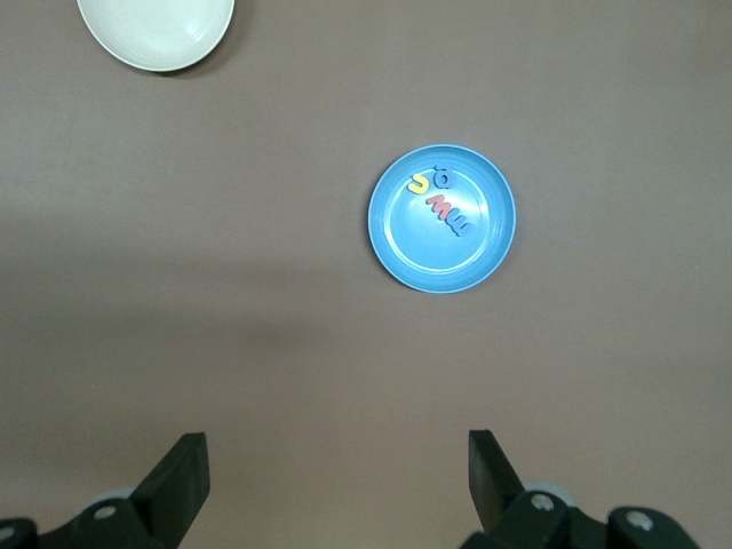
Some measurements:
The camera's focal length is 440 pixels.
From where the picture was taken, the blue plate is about 23.9 in away.
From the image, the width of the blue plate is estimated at 7.7 in.
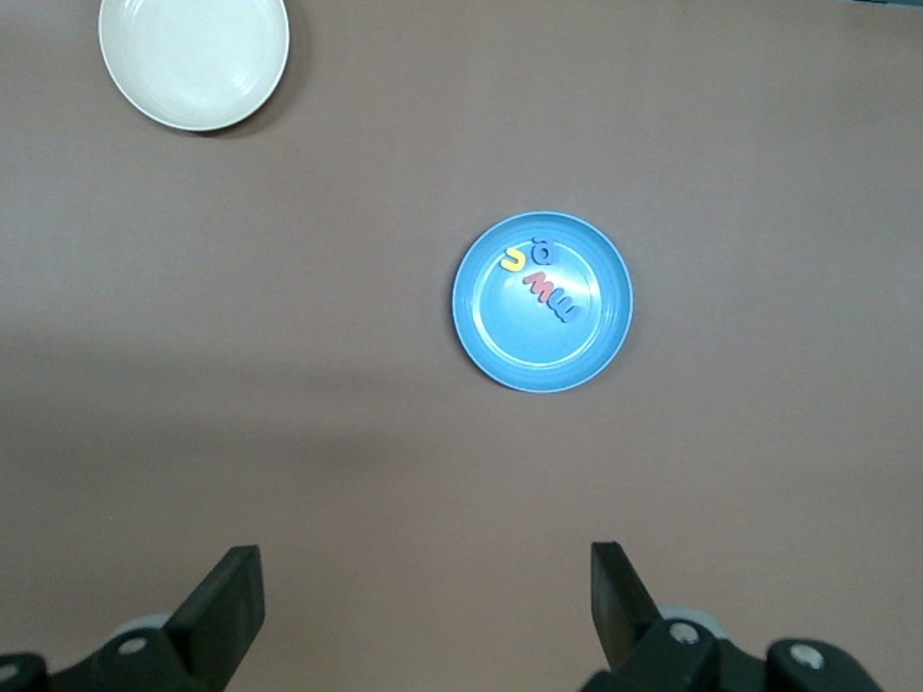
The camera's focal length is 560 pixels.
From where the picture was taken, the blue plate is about 24.7 in away.
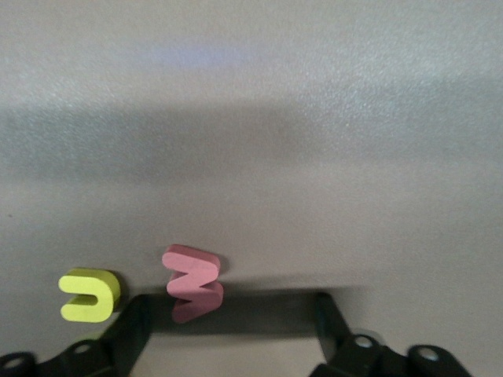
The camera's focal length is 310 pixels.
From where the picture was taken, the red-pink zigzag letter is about 5.4 in away.
